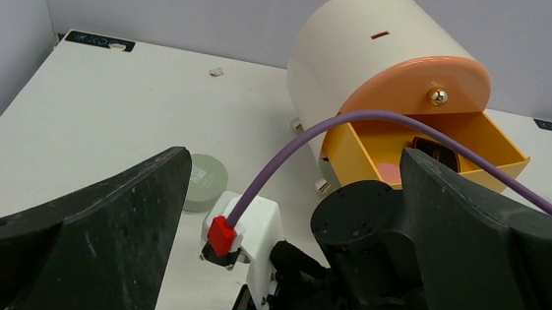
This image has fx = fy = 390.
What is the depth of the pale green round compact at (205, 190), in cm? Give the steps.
True size: about 7.4 cm
Endpoints: (202, 210), (211, 156)
Size in the image = sqrt((211 - 202)^2 + (210 - 156)^2) = 55 px
Depth = focal length * true size / size in the image = 390 * 7.4 / 55 = 52.5 cm
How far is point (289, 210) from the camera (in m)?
0.528
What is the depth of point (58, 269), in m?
0.074
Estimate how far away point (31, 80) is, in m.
0.579
